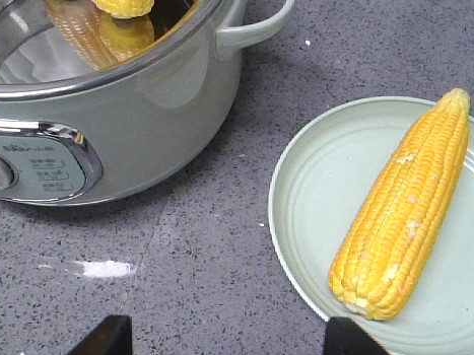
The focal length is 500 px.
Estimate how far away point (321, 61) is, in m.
0.44
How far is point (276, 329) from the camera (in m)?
0.34
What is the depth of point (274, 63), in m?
0.43
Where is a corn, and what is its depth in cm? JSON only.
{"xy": [388, 243], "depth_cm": 31.2}
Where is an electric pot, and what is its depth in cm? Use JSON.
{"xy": [20, 121], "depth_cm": 25.9}
